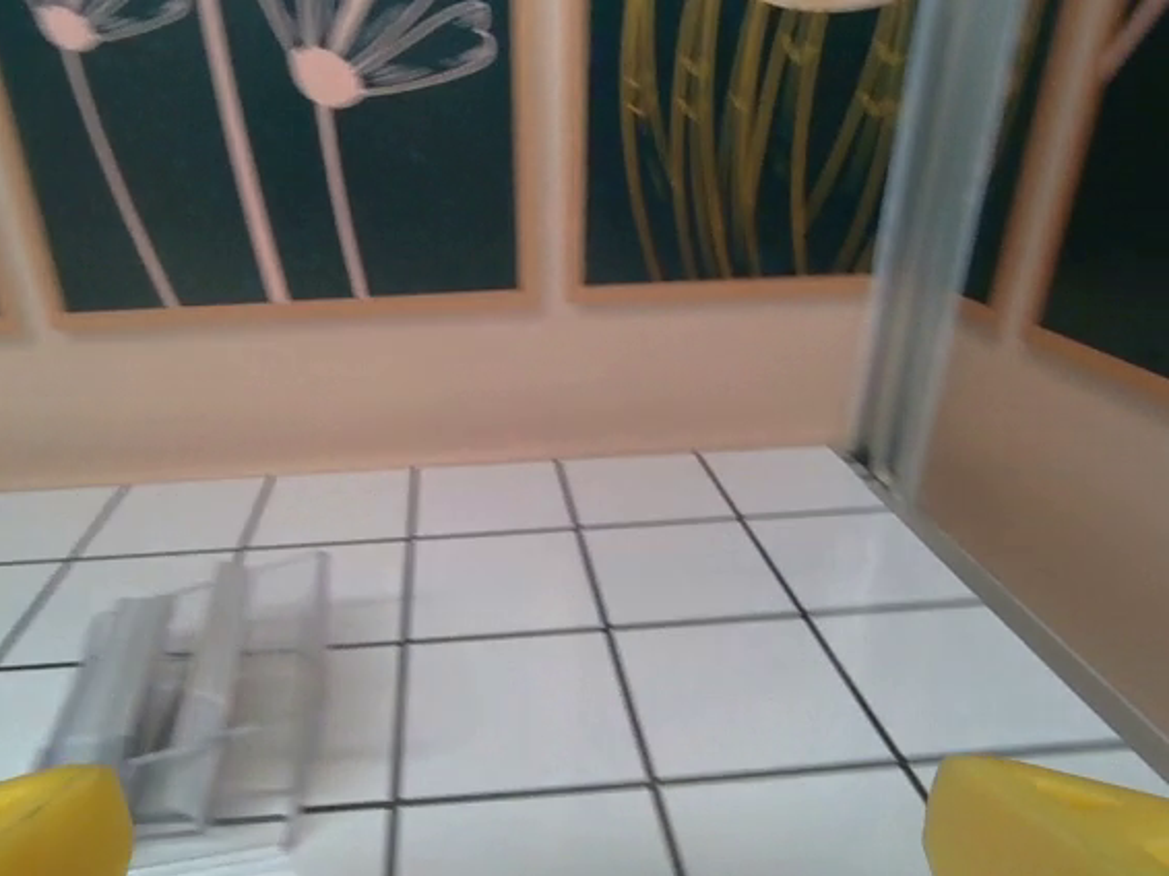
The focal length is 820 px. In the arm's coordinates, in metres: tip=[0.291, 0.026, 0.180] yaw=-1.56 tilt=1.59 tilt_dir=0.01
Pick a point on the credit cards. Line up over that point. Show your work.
Credit cards: pixel (188, 693)
Spot straight below the gripper: below the image
Offset right in the image ≈ -0.114 m
Offset up in the image ≈ 0.148 m
Image right, in the arm's axes = (cos(yaw), sin(yaw)) = (cos(-1.56), sin(-1.56)) = (0.011, -1.000)
Image up, in the arm's axes = (-sin(yaw), cos(yaw)) = (1.000, 0.011)
Move = offset right * image right + offset up * image up = -0.114 * (0.011, -1.000) + 0.148 * (1.000, 0.011) = (0.147, 0.116) m
Target = tip + move = (0.291, 0.026) + (0.147, 0.116) = (0.438, 0.142) m
Length of the move = sqrt(0.147^2 + 0.116^2) = 0.187 m
Already lined up (within 0.02 m)? 0.187 >= 0.02, so no
